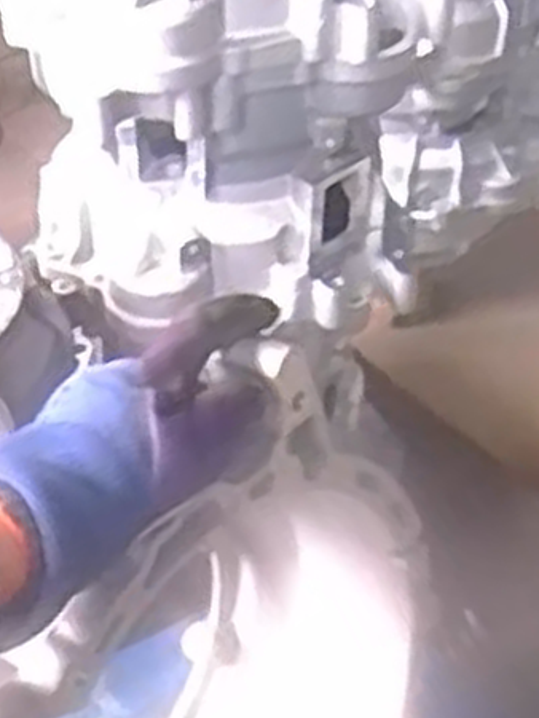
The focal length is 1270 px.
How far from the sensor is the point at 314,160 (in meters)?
1.076

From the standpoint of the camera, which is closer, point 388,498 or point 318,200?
point 388,498

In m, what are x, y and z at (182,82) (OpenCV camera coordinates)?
(-0.064, -0.203, 0.930)

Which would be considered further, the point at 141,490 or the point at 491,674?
the point at 491,674

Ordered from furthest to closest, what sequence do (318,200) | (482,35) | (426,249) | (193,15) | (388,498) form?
(426,249) > (482,35) > (318,200) > (193,15) > (388,498)

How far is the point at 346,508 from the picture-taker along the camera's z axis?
2.406ft

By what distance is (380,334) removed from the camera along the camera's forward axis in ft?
7.423

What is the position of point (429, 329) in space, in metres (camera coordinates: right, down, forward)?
(0.283, -0.053, 2.288)

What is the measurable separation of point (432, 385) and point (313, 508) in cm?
152.3

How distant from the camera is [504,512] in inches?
51.05

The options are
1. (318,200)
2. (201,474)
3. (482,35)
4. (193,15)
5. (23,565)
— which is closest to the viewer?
(23,565)

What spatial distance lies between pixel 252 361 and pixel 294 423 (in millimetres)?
37

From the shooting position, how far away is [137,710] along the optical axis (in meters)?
0.848

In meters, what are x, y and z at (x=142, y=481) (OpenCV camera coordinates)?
(-0.050, 0.048, 0.494)

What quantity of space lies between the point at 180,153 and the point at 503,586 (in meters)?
0.516

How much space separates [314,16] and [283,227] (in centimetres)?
19.6

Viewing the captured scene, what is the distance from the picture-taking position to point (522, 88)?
2.197m

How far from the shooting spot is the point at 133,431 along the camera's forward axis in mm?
496

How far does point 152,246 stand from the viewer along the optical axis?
1078mm

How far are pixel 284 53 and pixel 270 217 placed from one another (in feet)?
0.553

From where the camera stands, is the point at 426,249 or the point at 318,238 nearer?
the point at 318,238

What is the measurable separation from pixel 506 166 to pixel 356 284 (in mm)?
994

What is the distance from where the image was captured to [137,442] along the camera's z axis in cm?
49.5
